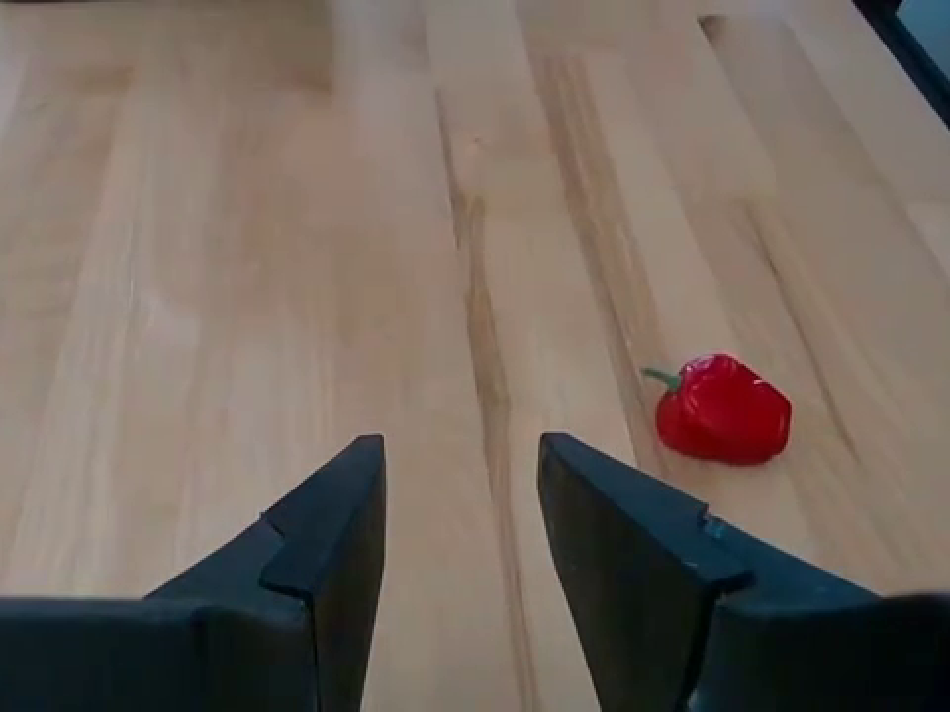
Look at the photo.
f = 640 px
**Question:** What's the distance between the gripper's fingertips and the red pepper? Answer in a sentence.
**Answer:** I'd put it at 11.5 centimetres.

